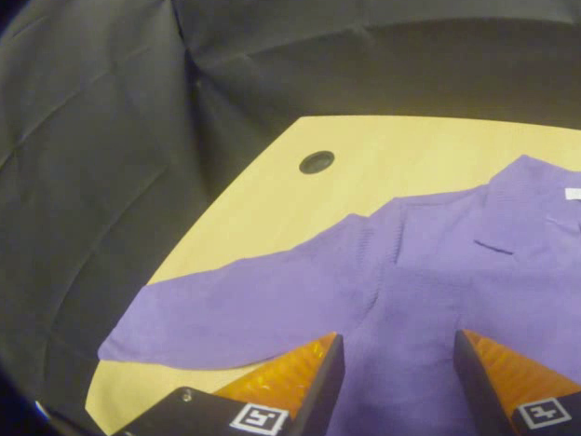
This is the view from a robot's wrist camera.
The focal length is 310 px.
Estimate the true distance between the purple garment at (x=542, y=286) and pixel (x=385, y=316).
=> 5.0 inches
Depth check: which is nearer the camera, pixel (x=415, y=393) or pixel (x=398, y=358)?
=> Pixel (x=415, y=393)
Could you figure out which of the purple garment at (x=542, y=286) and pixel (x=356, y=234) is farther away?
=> Pixel (x=356, y=234)
